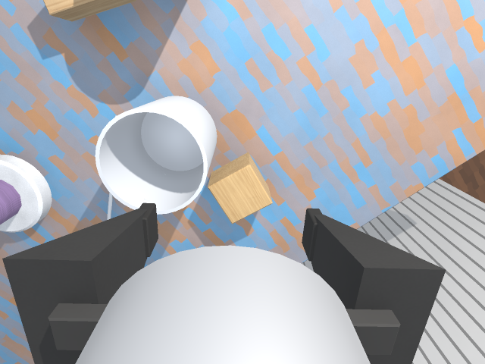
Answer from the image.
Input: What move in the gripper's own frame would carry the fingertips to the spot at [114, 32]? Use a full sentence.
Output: Relative to the jaws and in their own frame, the spot at [114, 32] is 4.5 inches to the left, 3.9 inches up and 7.8 inches forward.
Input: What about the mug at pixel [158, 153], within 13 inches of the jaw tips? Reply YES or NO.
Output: YES.
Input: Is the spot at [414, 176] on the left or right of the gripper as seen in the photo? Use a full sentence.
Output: To grasp the spot at [414, 176], the jaws have to slide right.
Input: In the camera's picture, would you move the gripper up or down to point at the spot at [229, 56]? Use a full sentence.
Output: Judging by the wrist camera, the tool tip reaches alignment with the spot at [229, 56] by moving up.
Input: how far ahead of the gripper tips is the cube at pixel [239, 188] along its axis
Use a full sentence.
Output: For the fingertips to be even with the cube at pixel [239, 188], the arm must advance 5.8 inches.
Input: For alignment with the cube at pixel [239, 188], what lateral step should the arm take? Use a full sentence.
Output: The TCP must translate sideways to align with the cube at pixel [239, 188], by 0.2 inches to the right.
